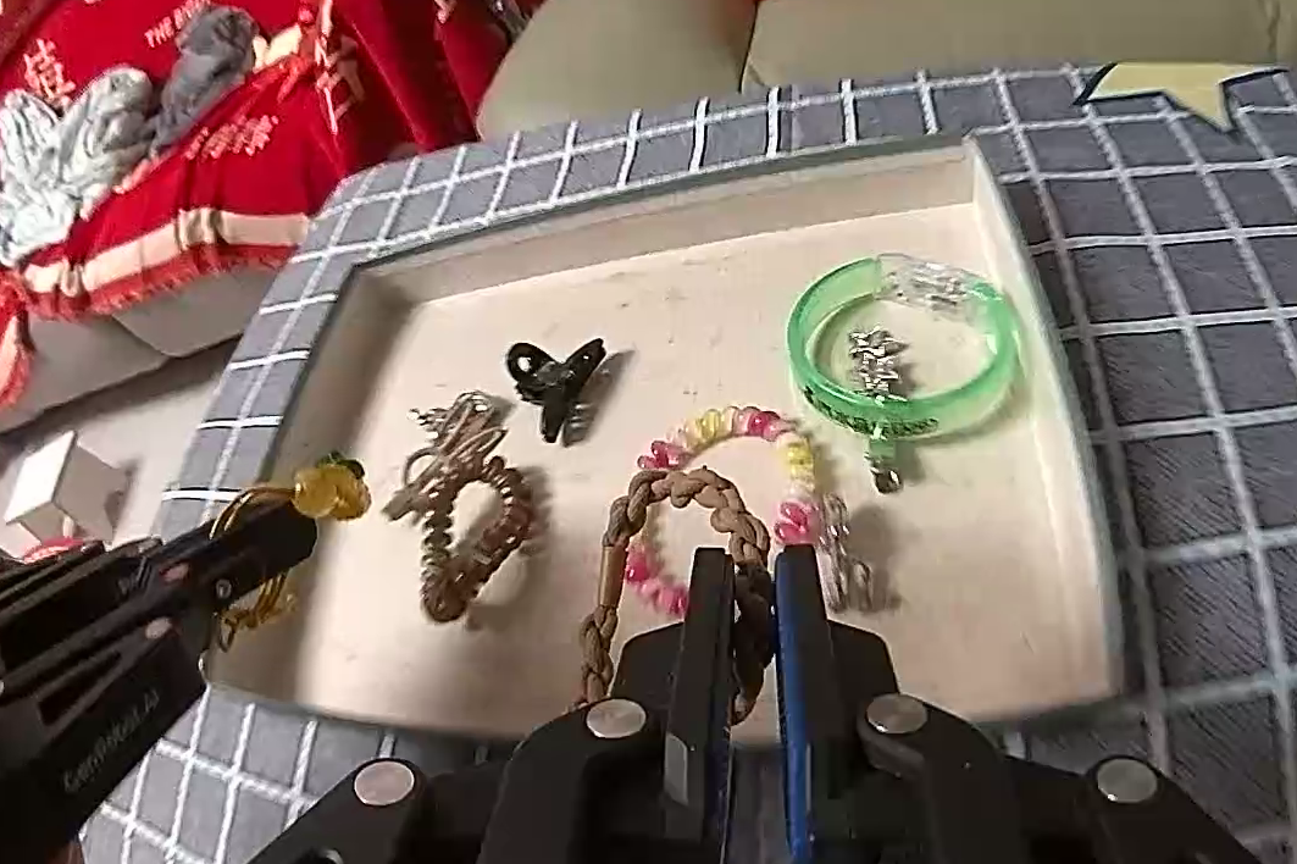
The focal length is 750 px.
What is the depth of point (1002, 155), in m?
0.308
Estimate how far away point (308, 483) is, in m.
0.186
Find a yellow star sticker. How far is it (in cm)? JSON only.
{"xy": [1196, 87], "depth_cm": 31.0}
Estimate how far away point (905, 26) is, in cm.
58.7
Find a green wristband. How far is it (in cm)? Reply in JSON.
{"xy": [925, 284], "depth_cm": 26.0}
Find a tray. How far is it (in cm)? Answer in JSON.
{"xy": [993, 554], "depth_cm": 20.4}
